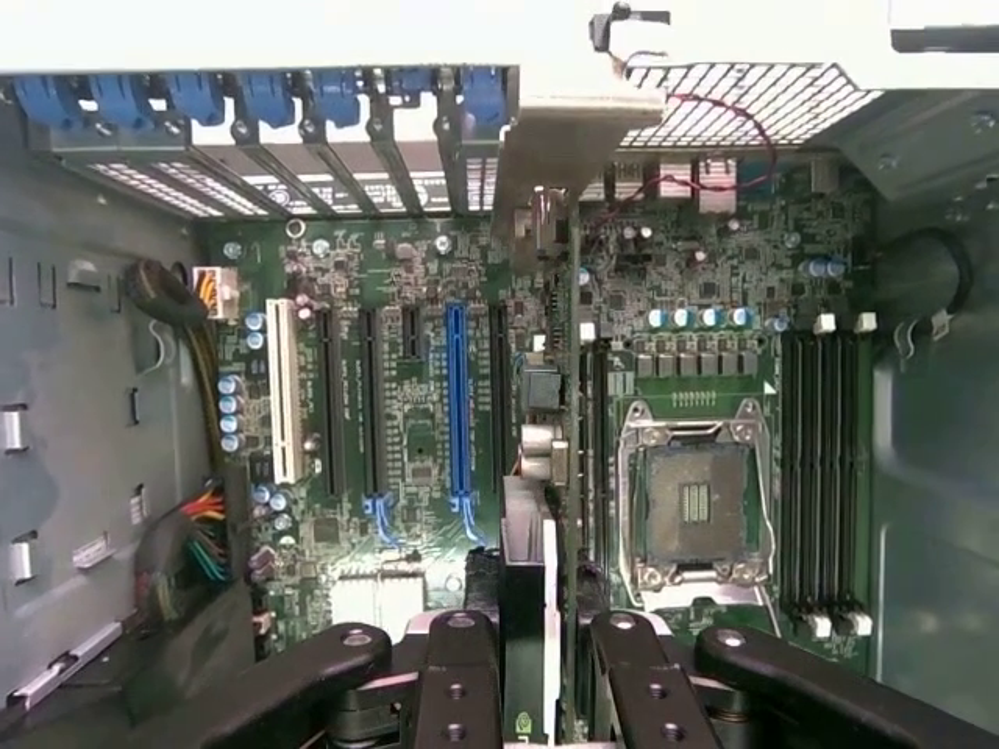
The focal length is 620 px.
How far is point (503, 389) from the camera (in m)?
0.294
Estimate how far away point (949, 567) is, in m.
0.258
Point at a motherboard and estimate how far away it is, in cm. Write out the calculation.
Pixel: (386, 367)
Endpoints: (225, 415), (868, 420)
Span in the image = √((868 − 225)² + (420 − 415)²) = 643 px
Actual span ≈ 31.5 cm
Depth = focal length × actual span / span in the image = 620 × 31.5 / 643 = 30.4 cm
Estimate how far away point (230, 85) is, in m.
0.176
